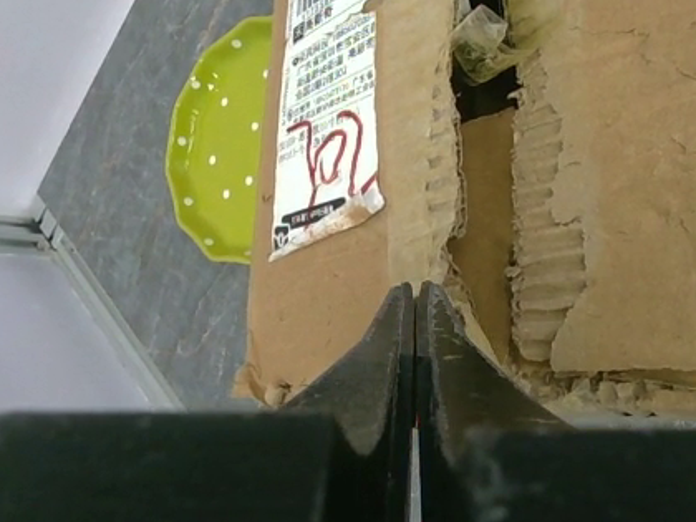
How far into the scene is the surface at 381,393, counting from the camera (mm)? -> The surface at 381,393 sits about 87 millimetres away.
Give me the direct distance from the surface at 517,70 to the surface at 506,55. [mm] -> Just about 5 millimetres.
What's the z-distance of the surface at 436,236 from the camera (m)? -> Looks like 0.165 metres.
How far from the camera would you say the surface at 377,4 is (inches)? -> It's about 7.9 inches away.
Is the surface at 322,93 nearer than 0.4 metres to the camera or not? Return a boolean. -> true
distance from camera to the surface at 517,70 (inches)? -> Estimated at 7.1 inches.
